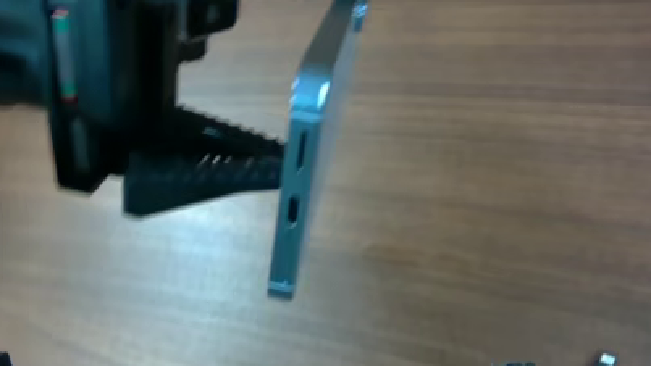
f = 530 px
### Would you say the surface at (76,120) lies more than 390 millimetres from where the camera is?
no

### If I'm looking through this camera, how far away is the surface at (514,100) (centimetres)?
47.9

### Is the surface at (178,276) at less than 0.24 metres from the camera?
no

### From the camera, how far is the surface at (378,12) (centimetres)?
53.9

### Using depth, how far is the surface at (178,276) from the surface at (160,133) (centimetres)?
31.3

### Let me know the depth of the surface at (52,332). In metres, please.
0.521

